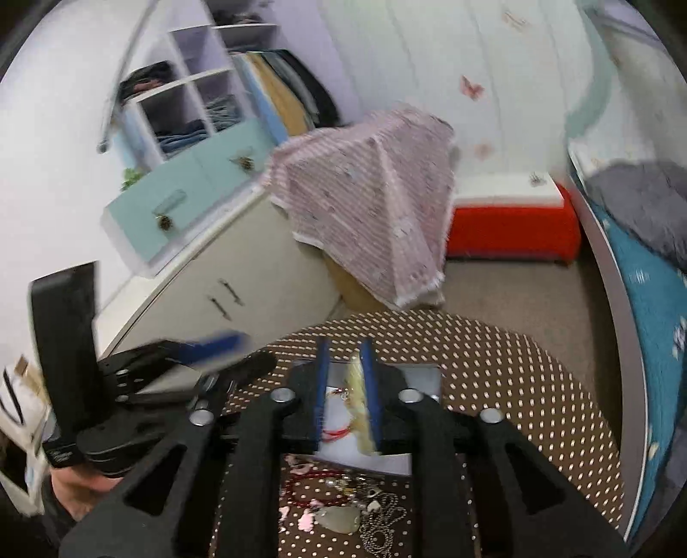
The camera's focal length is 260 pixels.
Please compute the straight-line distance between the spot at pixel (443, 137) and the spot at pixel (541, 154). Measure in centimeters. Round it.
~59 cm
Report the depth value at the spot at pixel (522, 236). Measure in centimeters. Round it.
~104 cm
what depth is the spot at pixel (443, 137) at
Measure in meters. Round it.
~1.05 m
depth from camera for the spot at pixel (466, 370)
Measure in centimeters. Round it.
~25 cm
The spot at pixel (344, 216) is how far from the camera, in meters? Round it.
~0.96 m
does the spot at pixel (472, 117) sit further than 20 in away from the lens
yes
